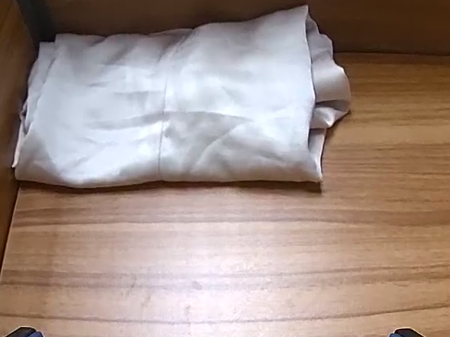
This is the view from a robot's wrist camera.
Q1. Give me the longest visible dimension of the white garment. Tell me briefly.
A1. From one end to the other, the white garment is roughly 0.253 meters.

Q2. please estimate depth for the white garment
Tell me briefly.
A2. From where the picture was taken, the white garment is about 0.375 meters away.

